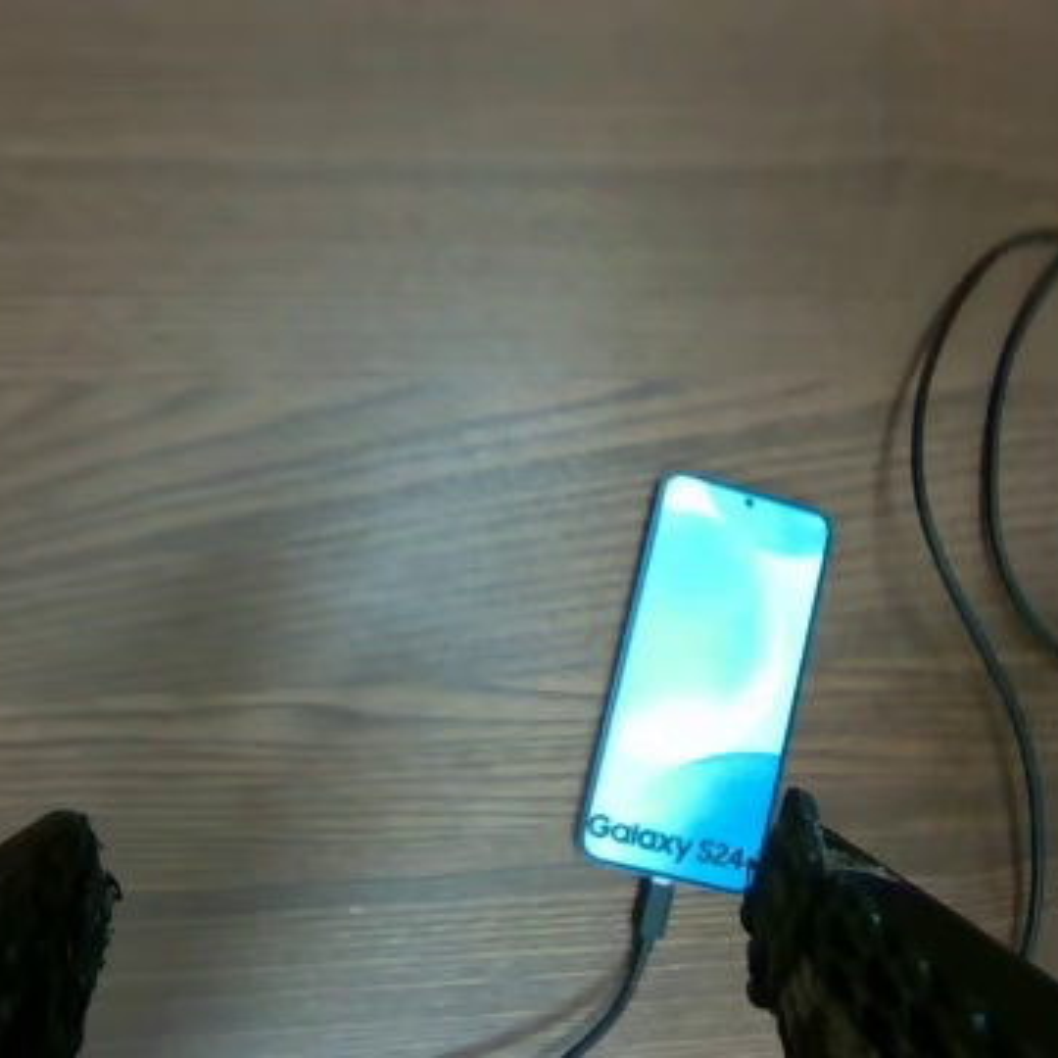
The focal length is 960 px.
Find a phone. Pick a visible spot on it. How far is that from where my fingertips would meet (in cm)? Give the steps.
Where the fingertips would meet: pixel (436, 868), depth ≈ 9.5 cm
Phone: pixel (721, 615), depth ≈ 38.5 cm
Forward = object depth - fingertip depth = 38.5 - 9.5 = 29.0 cm
Right of the fingertips ≈ 11.2 cm
Down from the fingertips ≈ 0.1 cm
Straight-line distance = √(forward² + right² + down²) = √(29.0² + 11.2² + 0.1²) = 31.1 cm
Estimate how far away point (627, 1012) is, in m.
0.375
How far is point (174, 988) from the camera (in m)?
0.351
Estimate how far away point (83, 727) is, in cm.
35.5
